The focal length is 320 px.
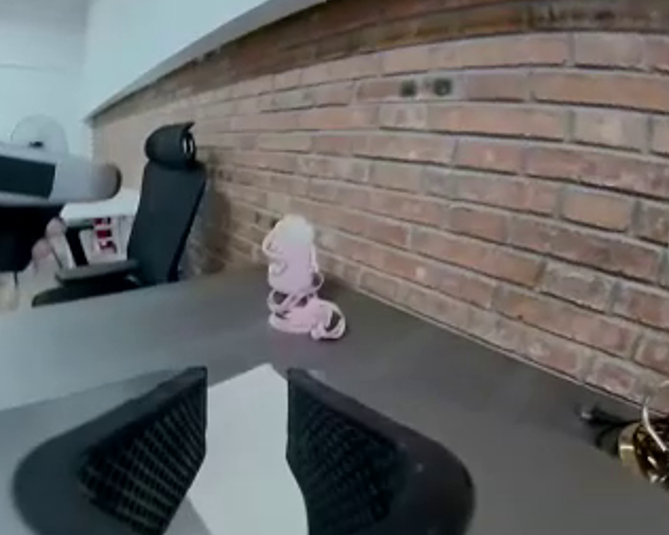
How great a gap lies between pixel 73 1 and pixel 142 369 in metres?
4.645

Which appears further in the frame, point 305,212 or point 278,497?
point 305,212

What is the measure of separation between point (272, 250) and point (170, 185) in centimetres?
66.7

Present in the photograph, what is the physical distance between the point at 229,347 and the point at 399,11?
71.4cm

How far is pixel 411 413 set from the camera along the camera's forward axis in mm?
423

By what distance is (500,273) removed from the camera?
0.554 metres

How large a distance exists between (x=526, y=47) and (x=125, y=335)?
31.78 inches

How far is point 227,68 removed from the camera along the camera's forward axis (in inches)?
37.10

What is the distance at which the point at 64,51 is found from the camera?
7.685 ft

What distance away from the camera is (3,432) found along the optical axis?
0.225 m

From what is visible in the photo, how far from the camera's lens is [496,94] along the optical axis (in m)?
0.484

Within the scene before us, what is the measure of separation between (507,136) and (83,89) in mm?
4136

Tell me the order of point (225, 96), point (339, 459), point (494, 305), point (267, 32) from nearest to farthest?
1. point (339, 459)
2. point (494, 305)
3. point (267, 32)
4. point (225, 96)

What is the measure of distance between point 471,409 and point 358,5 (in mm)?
791

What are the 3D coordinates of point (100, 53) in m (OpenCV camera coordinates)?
(-1.858, -1.741, 1.778)

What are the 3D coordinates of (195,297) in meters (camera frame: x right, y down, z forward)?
(-0.281, 0.068, 0.621)

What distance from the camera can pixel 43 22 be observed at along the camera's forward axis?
2.015 meters

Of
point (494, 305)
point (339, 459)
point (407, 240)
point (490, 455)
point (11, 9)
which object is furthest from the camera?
point (11, 9)

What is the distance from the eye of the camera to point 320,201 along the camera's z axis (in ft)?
2.597

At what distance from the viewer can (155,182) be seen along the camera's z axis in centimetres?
111.6

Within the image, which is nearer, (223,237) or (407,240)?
(407,240)

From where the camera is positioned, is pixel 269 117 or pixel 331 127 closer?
pixel 331 127

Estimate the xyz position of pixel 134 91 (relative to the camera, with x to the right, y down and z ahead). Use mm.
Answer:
(-1253, -1121, 1576)
